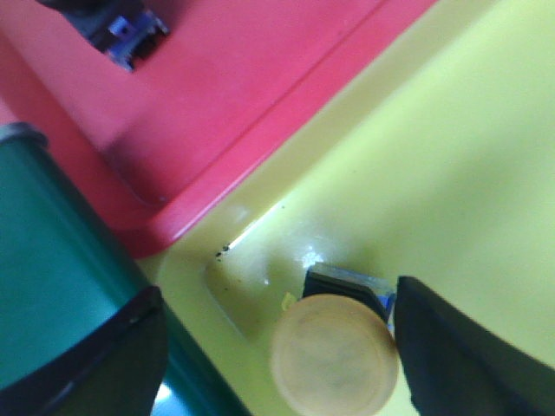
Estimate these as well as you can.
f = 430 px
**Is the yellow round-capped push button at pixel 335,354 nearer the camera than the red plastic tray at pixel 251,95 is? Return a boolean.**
True

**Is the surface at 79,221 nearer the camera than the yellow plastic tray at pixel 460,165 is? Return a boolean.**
True

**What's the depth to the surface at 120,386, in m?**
0.084

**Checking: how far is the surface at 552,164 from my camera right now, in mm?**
186

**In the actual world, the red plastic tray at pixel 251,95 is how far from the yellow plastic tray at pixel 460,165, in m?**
0.102

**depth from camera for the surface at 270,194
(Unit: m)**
0.199

